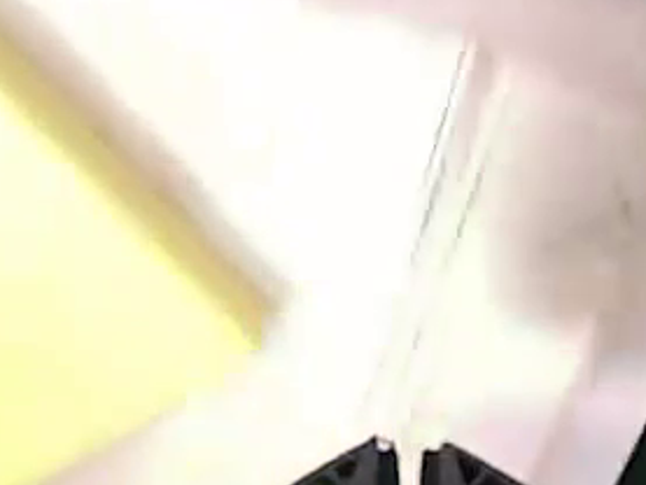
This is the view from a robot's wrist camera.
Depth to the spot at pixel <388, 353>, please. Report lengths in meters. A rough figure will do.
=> 0.15m.
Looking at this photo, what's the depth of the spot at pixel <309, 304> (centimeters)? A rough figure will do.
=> 14cm.
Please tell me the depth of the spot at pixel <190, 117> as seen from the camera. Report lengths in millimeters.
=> 130mm.
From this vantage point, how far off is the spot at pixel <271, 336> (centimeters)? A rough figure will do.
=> 15cm.
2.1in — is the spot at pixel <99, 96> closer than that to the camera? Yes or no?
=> No.
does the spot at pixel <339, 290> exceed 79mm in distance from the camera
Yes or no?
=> Yes.
